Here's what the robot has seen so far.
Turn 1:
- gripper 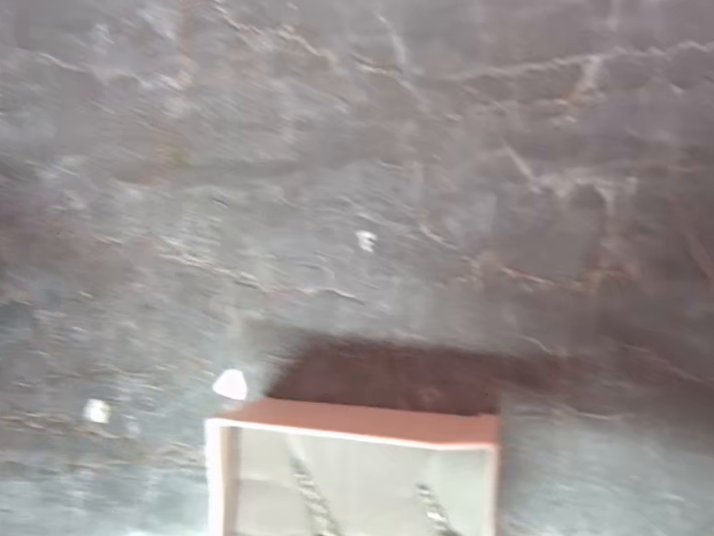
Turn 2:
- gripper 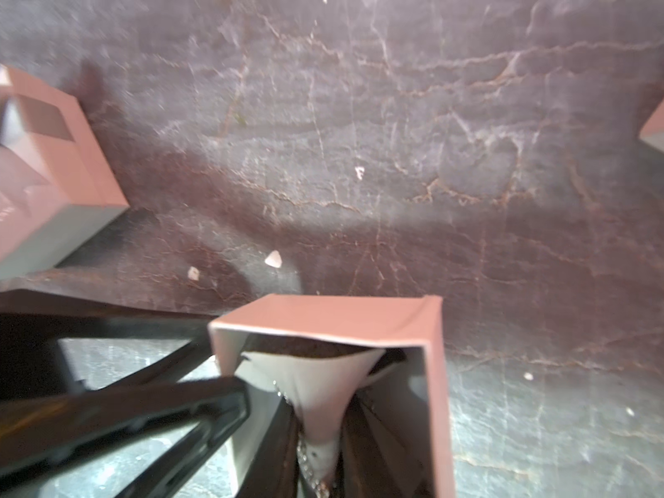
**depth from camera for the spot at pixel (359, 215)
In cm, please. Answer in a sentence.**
The range from the camera to the spot at pixel (359, 215) is 14 cm.

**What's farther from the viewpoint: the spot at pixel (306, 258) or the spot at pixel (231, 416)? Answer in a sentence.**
Of the spot at pixel (306, 258) and the spot at pixel (231, 416), the one farther from the camera is the spot at pixel (306, 258).

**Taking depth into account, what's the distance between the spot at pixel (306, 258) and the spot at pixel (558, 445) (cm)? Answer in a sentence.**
distance from the spot at pixel (306, 258) to the spot at pixel (558, 445) is roughly 14 cm

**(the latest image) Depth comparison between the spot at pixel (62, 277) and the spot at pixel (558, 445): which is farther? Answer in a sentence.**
Of the pair the spot at pixel (62, 277) and the spot at pixel (558, 445), the one farther out is the spot at pixel (62, 277).

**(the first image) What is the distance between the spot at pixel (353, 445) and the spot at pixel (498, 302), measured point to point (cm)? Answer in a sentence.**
The spot at pixel (498, 302) lies at a distance from the spot at pixel (353, 445) of about 5 cm.

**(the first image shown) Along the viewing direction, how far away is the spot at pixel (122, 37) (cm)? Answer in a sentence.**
The camera sees the spot at pixel (122, 37) at a depth of 21 cm.

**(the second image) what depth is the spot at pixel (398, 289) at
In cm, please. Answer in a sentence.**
The spot at pixel (398, 289) has a depth from the camera of 14 cm.

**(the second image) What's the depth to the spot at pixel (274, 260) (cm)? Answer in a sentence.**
The spot at pixel (274, 260) has a depth from the camera of 14 cm.

